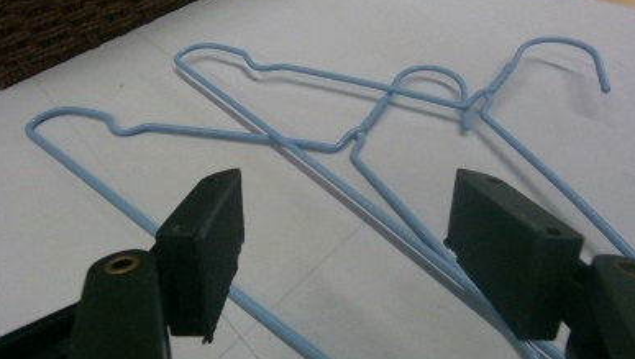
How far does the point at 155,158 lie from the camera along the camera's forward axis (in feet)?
0.732

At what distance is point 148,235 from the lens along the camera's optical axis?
0.189 meters

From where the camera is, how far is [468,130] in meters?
0.222

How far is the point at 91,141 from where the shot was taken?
235 millimetres

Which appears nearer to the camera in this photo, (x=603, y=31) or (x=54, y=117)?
(x=54, y=117)

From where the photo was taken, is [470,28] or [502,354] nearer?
[502,354]

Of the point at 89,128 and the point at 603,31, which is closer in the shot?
the point at 89,128

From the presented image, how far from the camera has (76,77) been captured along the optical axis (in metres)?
0.281

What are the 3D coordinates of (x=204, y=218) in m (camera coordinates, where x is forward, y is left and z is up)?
(0.072, 0.023, -0.008)

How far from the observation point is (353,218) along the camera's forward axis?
0.188m

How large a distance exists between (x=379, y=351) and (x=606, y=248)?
0.119 metres

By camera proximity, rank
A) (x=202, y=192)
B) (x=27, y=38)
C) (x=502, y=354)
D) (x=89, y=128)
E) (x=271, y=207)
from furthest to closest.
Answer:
(x=27, y=38) → (x=89, y=128) → (x=271, y=207) → (x=502, y=354) → (x=202, y=192)

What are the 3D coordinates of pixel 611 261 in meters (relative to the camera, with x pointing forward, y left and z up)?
(0.067, -0.055, -0.015)

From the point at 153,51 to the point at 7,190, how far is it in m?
0.152

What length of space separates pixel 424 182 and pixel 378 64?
0.375ft

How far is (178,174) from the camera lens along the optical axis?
214mm

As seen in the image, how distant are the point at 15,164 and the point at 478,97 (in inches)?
11.96

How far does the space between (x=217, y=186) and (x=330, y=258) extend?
100 millimetres

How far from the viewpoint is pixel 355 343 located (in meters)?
0.150

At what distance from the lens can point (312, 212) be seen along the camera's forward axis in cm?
19.2

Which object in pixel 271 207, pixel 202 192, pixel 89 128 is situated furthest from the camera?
pixel 89 128

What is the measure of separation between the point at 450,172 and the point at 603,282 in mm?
145

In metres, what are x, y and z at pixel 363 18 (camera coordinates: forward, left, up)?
(0.312, -0.041, 0.142)
